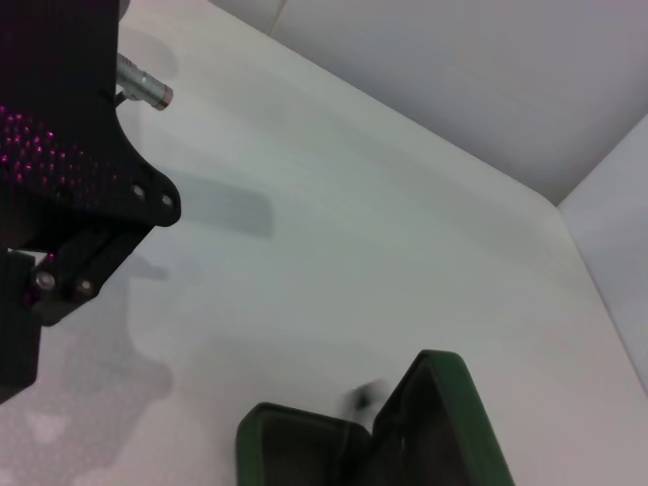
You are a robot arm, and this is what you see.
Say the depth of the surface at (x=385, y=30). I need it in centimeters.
59.3 centimetres.
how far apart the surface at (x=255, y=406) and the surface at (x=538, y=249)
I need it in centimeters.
41.3 centimetres.
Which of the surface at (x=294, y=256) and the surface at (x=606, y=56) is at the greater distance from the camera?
The surface at (x=606, y=56).
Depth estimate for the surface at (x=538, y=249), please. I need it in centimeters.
61.6 centimetres.
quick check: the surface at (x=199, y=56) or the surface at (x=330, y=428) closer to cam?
The surface at (x=330, y=428).
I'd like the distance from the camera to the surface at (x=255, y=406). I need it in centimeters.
29.0 centimetres.
